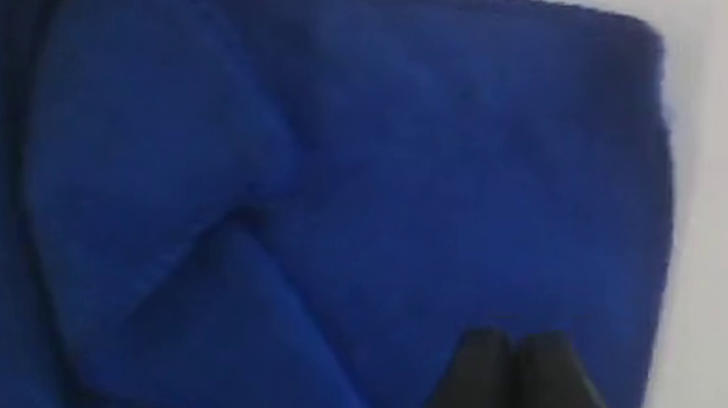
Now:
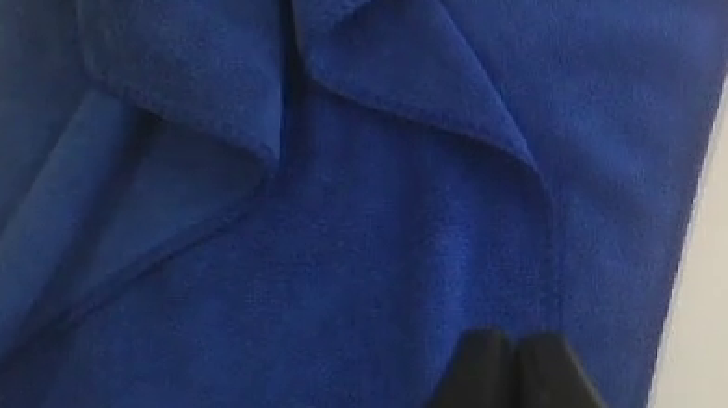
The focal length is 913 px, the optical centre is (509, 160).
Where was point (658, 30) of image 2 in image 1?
[562, 280]
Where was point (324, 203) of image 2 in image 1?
out of view
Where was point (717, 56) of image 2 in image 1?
[642, 312]
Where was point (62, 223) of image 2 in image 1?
out of view
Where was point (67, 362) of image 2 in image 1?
out of view
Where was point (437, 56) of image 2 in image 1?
[268, 337]
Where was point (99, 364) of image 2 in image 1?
out of view
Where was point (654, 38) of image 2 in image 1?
[558, 290]
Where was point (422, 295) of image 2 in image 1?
out of view
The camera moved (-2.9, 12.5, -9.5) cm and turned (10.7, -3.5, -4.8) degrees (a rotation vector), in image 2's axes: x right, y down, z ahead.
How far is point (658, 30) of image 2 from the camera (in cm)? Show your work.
Same point in image 1: (562, 280)
Lens distortion: small
Without the rotation = (562, 280) rotated by (-10.7, 3.5, 4.8) degrees = (604, 468)
Parallax in y = 468 - 30 = 438 px
Pixels from centre = 468 - 160 = 308 px
Depth = (focal length * move down - pixels from centre * move ahead) / parallax = (913 * 12.5 - 308 * (-9.5)) / 438 = (11412.5 - (-2926)) / 438 = 14338.5 / 438 = 32.7 cm
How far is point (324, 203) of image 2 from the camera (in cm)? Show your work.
Same point in image 1: out of view, so can't triangulate
Depth: about 32.2 cm
